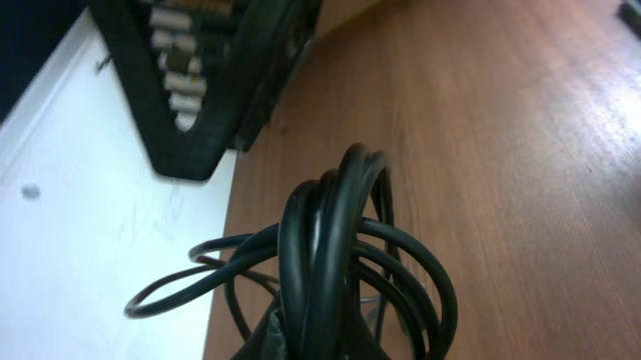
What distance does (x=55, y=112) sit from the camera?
0.500 m

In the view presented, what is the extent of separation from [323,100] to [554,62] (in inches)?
16.63

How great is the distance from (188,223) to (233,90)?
0.613 m

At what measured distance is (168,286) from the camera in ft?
1.874

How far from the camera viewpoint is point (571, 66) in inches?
17.47

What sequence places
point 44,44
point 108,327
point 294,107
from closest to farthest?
point 108,327 < point 44,44 < point 294,107

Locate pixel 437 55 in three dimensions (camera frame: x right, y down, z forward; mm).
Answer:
(213, -230, 594)

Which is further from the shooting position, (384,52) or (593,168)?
(384,52)

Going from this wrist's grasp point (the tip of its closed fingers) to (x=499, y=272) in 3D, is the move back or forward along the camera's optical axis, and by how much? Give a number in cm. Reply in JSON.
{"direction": "forward", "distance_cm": 28.2}

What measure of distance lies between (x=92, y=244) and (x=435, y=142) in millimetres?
546

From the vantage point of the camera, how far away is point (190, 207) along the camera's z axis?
2.136ft

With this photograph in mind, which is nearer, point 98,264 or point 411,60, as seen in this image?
point 98,264

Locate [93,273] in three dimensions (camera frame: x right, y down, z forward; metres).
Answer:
(-0.335, 0.137, 0.475)

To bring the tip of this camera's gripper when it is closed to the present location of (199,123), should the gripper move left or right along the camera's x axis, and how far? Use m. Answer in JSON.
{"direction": "left", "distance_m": 0.030}

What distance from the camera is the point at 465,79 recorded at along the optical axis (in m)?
0.534

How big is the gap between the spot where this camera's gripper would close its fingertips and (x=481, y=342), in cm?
34.7

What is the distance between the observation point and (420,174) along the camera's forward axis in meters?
0.498

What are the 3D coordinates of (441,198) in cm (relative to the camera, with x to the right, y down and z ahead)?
(17.0, 2.5, 46.1)

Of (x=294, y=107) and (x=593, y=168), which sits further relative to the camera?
(x=294, y=107)

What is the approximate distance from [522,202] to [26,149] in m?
0.671

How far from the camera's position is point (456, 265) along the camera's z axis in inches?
16.06

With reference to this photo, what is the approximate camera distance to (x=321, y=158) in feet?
2.101

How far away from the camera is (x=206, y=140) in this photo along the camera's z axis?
0.274ft

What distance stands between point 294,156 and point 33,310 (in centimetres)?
46.8

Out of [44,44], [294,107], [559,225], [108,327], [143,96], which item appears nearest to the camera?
[143,96]

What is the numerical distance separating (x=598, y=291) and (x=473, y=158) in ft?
0.686

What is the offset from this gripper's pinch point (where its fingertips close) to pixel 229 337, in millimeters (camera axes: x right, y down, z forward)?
(-155, 236, 460)
